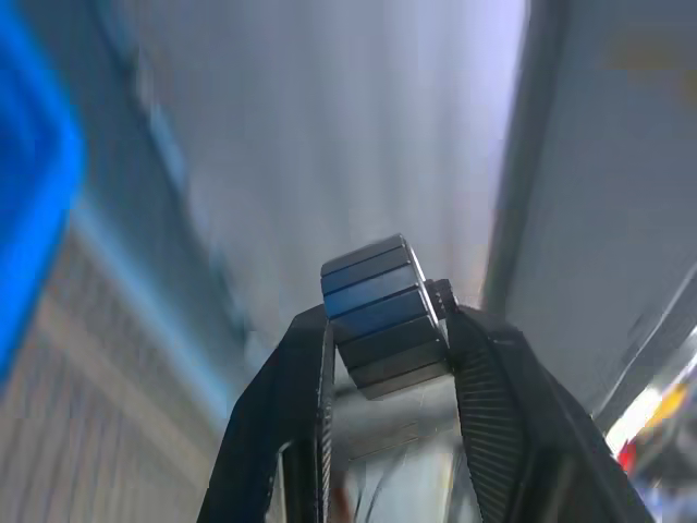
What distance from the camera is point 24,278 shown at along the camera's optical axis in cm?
13.7

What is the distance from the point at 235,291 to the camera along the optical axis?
634 mm

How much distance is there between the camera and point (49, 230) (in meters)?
0.156

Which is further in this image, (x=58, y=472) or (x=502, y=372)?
(x=58, y=472)

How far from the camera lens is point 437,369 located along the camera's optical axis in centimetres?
9.6

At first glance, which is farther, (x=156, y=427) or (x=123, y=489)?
(x=156, y=427)

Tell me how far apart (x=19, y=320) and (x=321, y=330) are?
10.2 centimetres

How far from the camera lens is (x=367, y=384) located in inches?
3.89

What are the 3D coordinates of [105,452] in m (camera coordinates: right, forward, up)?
(-0.136, 0.238, -0.107)

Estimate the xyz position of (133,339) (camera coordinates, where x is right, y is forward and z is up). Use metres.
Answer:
(-0.137, 0.274, -0.049)

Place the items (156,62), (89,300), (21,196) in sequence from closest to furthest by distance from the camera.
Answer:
(21,196), (89,300), (156,62)

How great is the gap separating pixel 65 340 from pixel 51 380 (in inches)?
0.94

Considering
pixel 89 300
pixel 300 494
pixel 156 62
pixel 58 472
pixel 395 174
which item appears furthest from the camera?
pixel 395 174

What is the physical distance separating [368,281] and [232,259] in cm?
53.2

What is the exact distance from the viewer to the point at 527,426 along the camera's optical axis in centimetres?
6.3

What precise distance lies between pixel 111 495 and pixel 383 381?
0.717 feet

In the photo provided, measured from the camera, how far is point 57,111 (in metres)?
0.174

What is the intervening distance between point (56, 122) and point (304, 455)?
180 mm

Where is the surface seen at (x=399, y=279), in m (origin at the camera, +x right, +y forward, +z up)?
(0.012, 0.095, -0.003)

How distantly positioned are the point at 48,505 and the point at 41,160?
150mm

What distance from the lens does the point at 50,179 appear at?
0.173 metres

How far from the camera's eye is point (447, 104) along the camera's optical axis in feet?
1.773

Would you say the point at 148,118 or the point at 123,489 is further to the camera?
the point at 148,118
